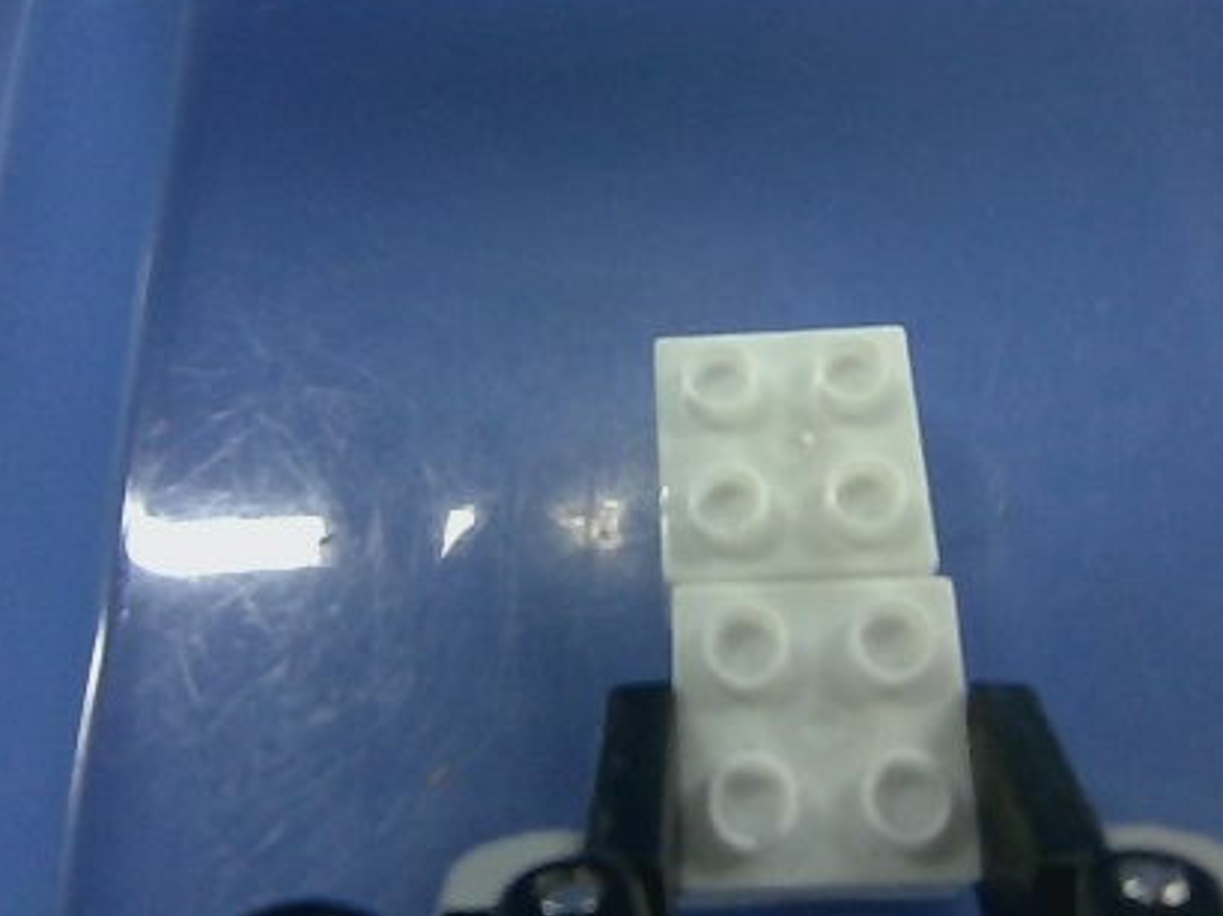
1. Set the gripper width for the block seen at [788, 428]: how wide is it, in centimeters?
3.1
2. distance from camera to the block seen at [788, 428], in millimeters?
166
